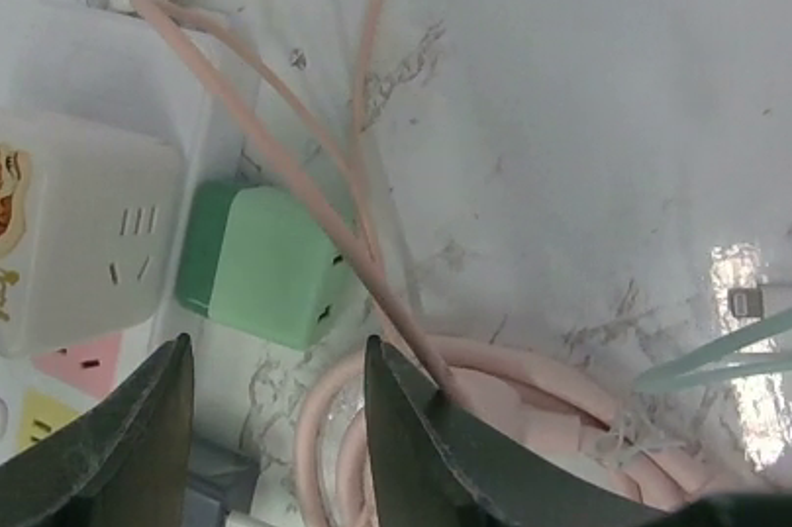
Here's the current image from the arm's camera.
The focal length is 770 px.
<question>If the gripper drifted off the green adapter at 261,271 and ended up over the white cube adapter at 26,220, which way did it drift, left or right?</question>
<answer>Left</answer>
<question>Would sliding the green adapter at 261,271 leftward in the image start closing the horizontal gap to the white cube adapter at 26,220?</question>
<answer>Yes</answer>
